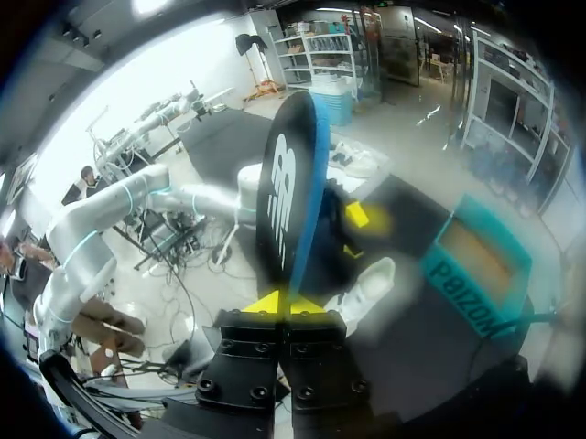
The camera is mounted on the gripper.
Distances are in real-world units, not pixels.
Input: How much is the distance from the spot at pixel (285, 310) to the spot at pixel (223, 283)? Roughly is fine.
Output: 1.6 meters
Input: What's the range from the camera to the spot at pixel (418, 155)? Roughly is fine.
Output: 1.9 meters
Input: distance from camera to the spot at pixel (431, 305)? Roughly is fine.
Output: 0.4 meters
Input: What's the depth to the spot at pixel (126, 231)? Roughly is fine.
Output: 2.0 meters
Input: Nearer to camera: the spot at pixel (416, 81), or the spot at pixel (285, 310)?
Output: the spot at pixel (285, 310)
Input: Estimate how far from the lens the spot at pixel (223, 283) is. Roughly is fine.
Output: 1.5 meters
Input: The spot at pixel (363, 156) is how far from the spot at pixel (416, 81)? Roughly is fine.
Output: 5.5 meters
